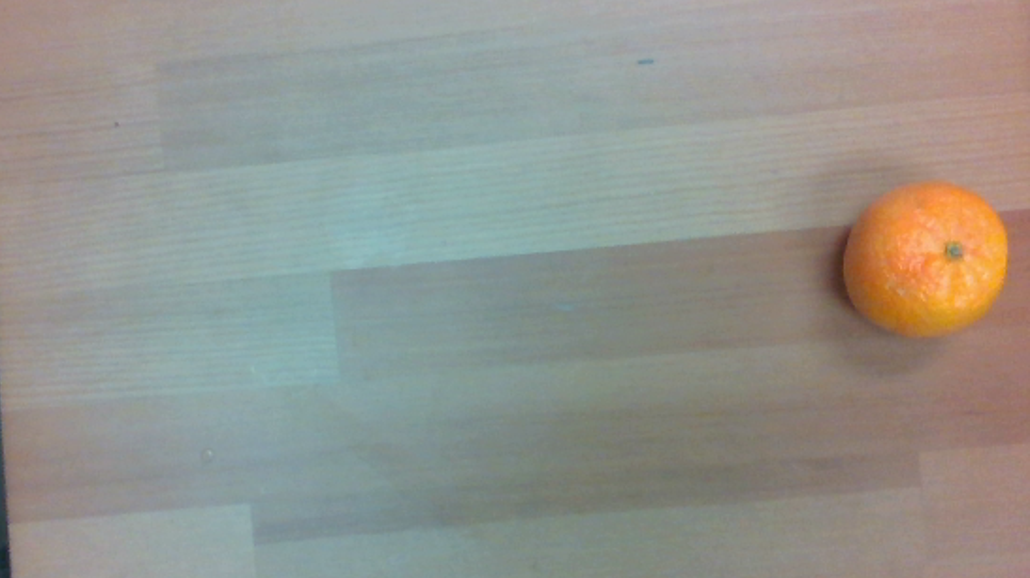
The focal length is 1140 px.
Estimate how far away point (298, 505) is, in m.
0.439
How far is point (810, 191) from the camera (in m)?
0.438
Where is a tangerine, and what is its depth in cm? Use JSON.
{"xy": [929, 260], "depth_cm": 39.1}
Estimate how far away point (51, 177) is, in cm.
44.9
